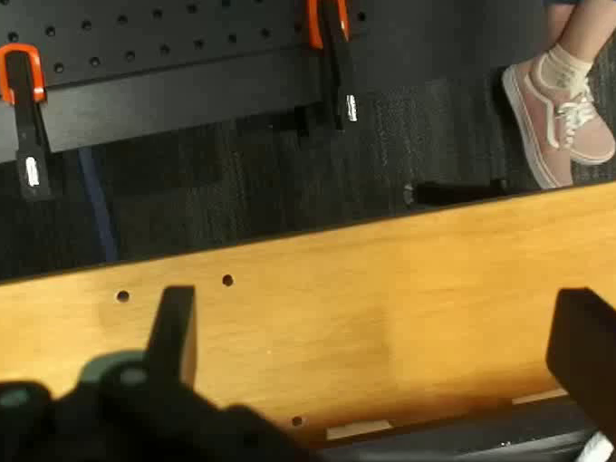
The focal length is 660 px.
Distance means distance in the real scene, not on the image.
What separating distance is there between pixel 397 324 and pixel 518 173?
97.2 cm

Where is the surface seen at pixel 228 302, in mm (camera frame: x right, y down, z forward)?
(-63, 56, 519)

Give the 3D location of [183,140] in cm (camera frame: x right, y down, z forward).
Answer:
(-23.4, -16.9, 123.4)

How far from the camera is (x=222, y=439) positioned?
0.090 m

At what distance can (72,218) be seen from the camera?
3.912 ft

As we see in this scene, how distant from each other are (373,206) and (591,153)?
1.504 ft

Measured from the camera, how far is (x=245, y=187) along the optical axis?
1.277 m

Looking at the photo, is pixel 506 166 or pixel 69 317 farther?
pixel 506 166

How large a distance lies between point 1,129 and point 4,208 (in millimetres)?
762

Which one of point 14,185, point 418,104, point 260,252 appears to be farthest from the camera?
point 418,104

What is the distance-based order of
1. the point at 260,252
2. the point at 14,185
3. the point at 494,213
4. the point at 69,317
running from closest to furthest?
the point at 69,317, the point at 260,252, the point at 494,213, the point at 14,185

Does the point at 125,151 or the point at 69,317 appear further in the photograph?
the point at 125,151

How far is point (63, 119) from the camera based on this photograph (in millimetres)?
480

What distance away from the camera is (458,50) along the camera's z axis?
0.550 meters

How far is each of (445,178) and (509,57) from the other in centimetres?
83.5

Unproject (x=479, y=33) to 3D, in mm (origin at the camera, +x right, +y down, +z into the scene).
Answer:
(137, -159, 553)

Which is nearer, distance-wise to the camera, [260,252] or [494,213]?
[260,252]

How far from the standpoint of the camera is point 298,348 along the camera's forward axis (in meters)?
0.538

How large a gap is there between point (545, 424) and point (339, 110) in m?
0.295

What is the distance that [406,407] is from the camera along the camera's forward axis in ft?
1.860

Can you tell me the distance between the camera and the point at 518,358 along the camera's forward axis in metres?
0.591

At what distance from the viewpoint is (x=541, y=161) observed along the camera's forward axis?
1.392 m

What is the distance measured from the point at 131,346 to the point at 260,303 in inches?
4.16
